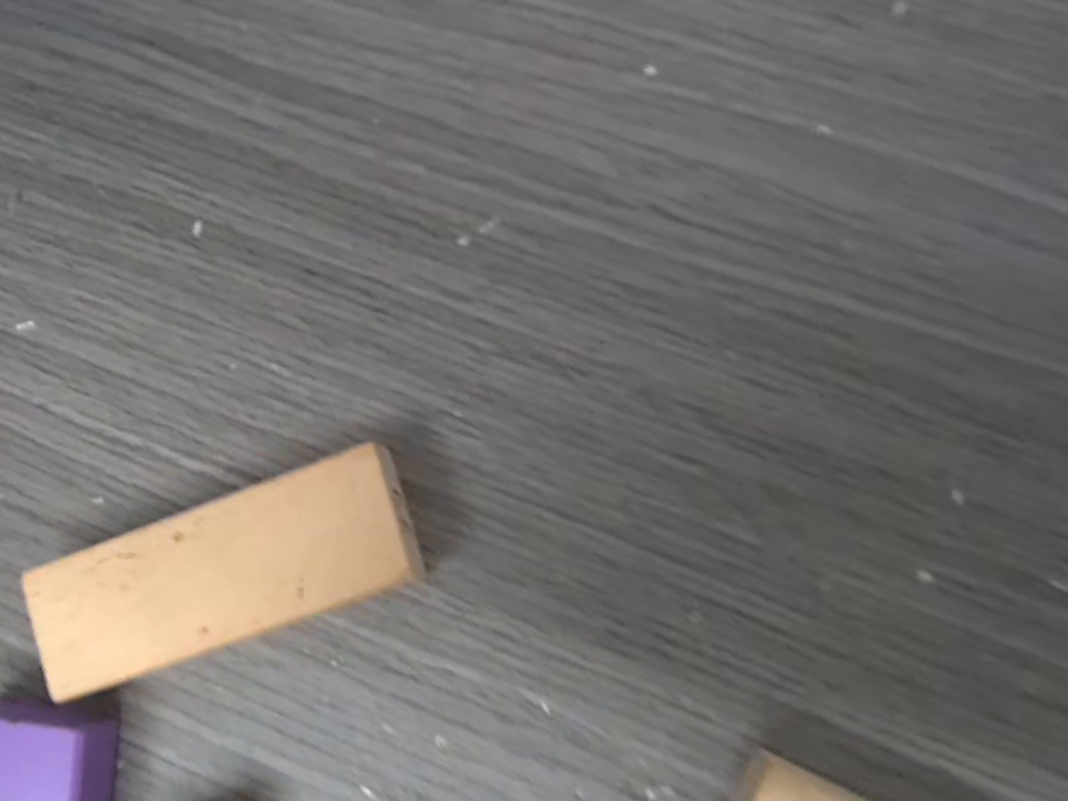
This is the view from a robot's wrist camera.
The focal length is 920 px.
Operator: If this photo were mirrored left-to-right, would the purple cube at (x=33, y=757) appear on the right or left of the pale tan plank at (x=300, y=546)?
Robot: Right
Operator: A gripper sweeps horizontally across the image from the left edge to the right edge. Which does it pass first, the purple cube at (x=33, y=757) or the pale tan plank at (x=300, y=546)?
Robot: The purple cube
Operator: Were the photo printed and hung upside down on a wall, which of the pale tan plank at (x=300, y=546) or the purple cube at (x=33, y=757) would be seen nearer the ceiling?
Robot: The purple cube
